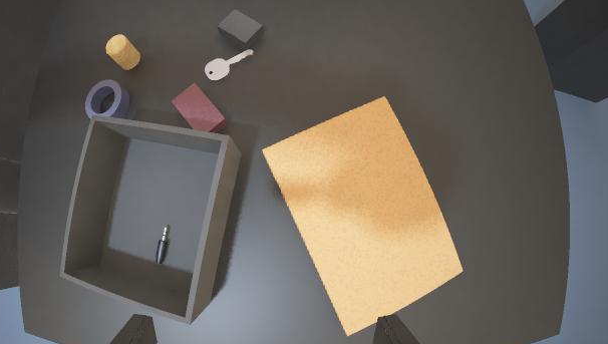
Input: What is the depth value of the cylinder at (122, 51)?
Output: 26 cm
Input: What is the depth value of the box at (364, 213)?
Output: 27 cm
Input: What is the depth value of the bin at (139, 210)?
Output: 27 cm
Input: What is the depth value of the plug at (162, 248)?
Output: 26 cm
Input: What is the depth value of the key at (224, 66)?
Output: 30 cm
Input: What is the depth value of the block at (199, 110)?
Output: 28 cm
